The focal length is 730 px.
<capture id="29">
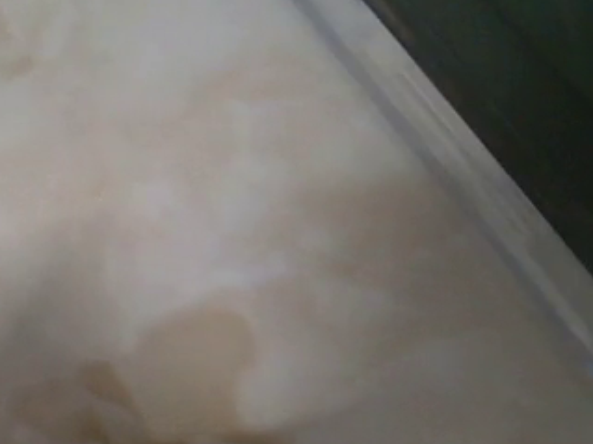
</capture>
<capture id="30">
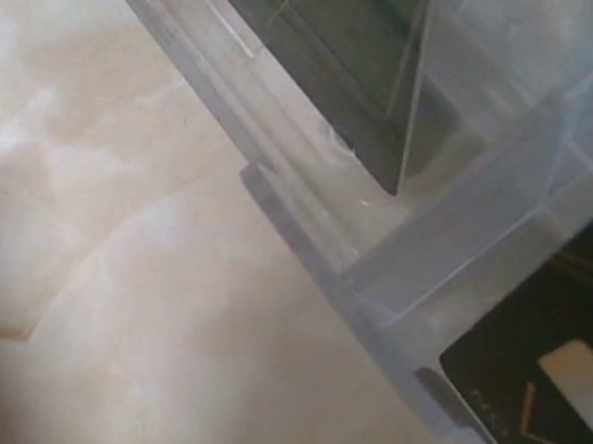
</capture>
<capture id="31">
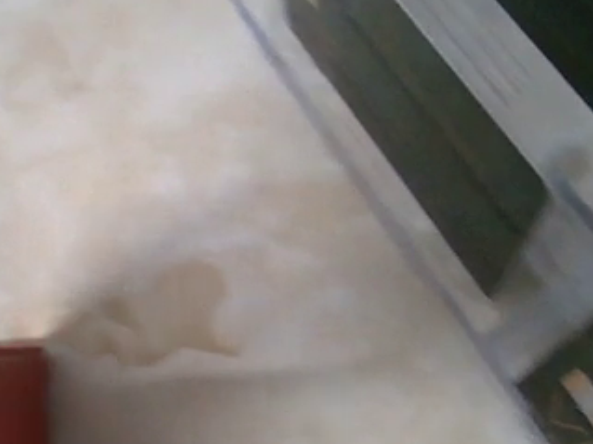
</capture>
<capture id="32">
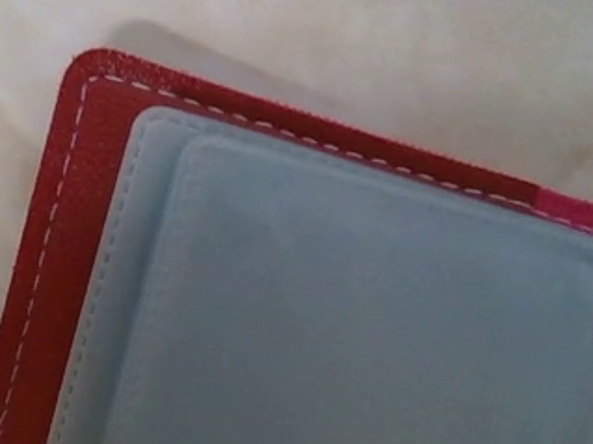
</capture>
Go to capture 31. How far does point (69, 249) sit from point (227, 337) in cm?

It comes to 5.9cm.

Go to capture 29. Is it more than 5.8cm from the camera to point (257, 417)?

yep

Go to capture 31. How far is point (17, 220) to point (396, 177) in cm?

Estimated: 11.8cm.

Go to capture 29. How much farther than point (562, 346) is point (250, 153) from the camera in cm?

Something like 2.4cm.

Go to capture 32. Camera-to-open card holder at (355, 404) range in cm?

Estimated at 8.7cm.

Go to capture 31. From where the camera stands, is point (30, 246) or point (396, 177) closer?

It's point (396, 177).

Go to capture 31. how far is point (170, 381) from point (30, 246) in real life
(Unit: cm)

Close to 6.5cm.

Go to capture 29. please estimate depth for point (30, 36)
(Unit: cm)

Somewhere near 15.3cm.

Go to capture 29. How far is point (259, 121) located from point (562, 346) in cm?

Approximately 6.0cm.

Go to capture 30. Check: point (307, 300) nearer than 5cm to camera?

nope

